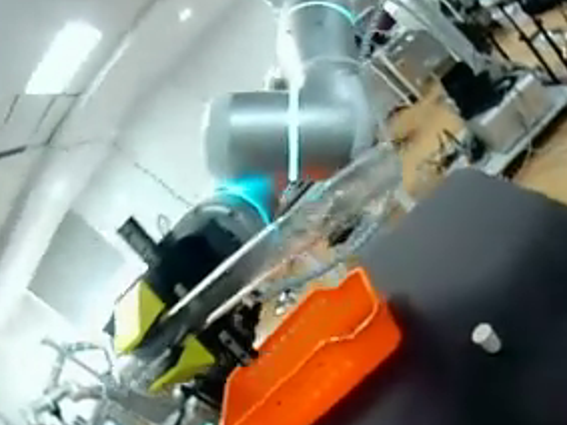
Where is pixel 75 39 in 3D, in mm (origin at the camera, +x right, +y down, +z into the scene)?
(-1497, -1340, 2669)

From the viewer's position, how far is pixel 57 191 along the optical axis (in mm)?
4403

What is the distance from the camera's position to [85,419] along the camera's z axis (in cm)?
307.4

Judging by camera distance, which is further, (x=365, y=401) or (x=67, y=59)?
(x=67, y=59)

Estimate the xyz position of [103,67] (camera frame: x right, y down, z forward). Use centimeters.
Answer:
(-161.1, -138.6, 347.4)

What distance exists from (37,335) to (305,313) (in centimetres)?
604.8

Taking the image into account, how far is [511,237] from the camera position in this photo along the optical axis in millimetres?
480

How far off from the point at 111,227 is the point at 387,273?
5306 mm

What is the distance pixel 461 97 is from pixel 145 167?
408.0cm

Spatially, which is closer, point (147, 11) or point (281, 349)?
point (281, 349)

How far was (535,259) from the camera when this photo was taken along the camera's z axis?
415mm

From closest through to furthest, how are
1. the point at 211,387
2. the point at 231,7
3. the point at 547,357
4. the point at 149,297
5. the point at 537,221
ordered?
the point at 149,297, the point at 547,357, the point at 537,221, the point at 211,387, the point at 231,7

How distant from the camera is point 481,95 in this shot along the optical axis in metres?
2.065

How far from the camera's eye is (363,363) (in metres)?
0.510

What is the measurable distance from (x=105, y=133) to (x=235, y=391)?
15.447ft

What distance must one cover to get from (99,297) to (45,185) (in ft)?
7.499

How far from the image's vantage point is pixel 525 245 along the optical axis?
1.462 feet

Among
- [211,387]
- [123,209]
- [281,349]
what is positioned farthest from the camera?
[123,209]

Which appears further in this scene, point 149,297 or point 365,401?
point 365,401

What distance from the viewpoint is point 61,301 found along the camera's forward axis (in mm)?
5639

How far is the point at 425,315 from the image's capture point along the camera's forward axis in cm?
51.3

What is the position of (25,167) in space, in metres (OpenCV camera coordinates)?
(-2.376, -0.542, 3.429)

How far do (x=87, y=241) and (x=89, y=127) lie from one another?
1949 millimetres
